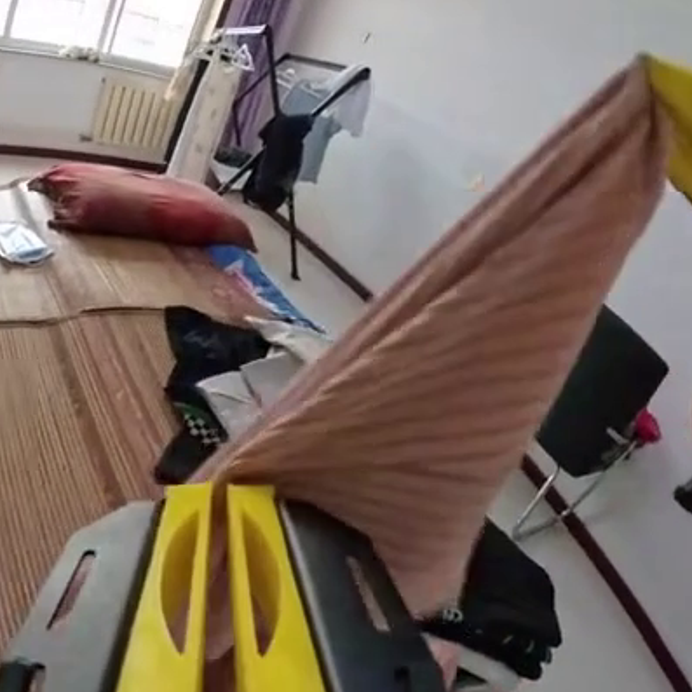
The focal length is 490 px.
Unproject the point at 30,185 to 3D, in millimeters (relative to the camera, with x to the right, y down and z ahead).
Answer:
(-1324, -803, 1880)

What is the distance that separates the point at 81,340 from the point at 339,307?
317.1 centimetres

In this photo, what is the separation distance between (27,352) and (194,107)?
138.79 inches

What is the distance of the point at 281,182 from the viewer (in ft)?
12.25

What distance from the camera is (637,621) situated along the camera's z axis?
106.87 inches

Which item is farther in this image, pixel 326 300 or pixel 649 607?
pixel 326 300

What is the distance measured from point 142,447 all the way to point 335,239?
416.3 centimetres

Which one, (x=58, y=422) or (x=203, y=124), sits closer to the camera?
(x=58, y=422)

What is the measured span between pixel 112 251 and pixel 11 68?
4.18 metres

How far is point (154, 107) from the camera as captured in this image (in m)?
5.05

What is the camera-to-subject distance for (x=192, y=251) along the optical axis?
1.99 meters

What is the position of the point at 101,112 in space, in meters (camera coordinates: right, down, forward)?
(-2.428, -2.707, 4.770)

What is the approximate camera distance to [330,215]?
4.99 m

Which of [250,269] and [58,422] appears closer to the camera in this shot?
[58,422]

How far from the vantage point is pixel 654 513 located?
287.1 cm

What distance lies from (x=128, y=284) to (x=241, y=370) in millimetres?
569

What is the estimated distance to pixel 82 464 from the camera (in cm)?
89.7

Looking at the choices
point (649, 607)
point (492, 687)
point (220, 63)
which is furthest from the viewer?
point (220, 63)

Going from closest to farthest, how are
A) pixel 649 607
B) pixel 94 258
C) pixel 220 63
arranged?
pixel 94 258 < pixel 649 607 < pixel 220 63

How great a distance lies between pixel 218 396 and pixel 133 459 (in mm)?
273

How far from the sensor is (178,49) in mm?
4931

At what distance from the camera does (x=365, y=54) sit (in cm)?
462.4

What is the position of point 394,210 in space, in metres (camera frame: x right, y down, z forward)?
(0.452, -1.200, 4.414)
